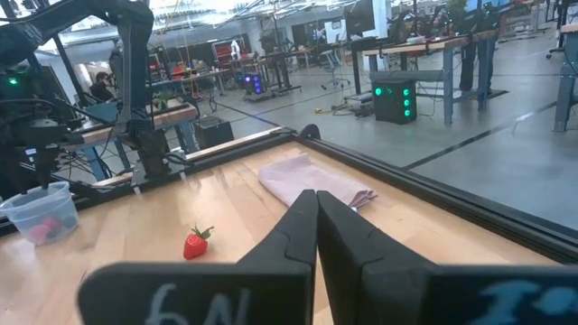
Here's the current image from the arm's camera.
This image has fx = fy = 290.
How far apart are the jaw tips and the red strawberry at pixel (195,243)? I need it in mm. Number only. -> 345
